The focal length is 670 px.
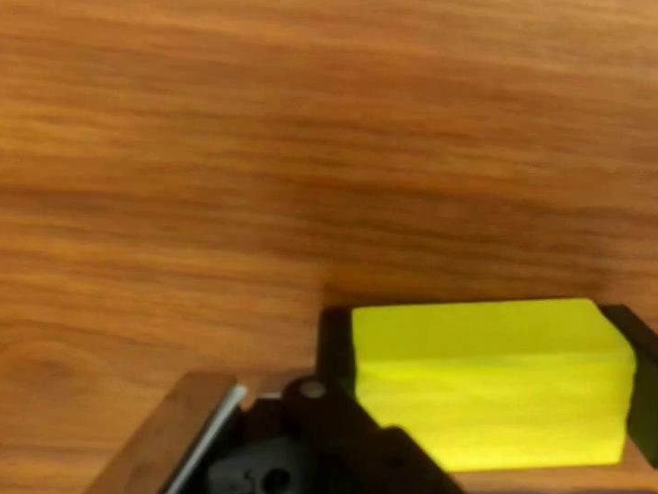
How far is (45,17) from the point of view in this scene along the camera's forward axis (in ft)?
0.494

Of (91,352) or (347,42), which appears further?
(91,352)

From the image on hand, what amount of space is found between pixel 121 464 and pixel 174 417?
1.3 cm

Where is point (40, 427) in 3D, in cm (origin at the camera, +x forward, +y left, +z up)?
(18.5, 7.8, -4.9)

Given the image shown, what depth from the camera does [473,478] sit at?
0.192 metres

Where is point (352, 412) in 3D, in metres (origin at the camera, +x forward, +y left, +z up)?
(0.112, -0.004, -0.028)

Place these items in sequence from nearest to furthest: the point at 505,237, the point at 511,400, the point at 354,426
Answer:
the point at 354,426, the point at 511,400, the point at 505,237

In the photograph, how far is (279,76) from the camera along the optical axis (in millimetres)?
153

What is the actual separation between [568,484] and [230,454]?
0.125m

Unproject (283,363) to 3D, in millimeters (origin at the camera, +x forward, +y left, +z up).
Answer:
(178, 12, -31)

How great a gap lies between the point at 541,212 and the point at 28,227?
0.125 metres

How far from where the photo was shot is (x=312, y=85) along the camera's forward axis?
0.154m

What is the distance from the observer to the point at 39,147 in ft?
0.523

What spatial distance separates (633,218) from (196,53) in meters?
0.112

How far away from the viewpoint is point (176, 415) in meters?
0.112

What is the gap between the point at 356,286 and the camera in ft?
0.557

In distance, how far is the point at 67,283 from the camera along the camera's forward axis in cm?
17.1

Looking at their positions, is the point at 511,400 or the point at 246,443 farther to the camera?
the point at 511,400

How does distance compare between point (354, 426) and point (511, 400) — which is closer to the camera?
point (354, 426)

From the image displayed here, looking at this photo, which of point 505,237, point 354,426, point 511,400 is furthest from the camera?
point 505,237

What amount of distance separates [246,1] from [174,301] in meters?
0.074

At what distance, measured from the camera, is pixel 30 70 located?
15.4 centimetres

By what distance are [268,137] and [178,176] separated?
0.023 meters
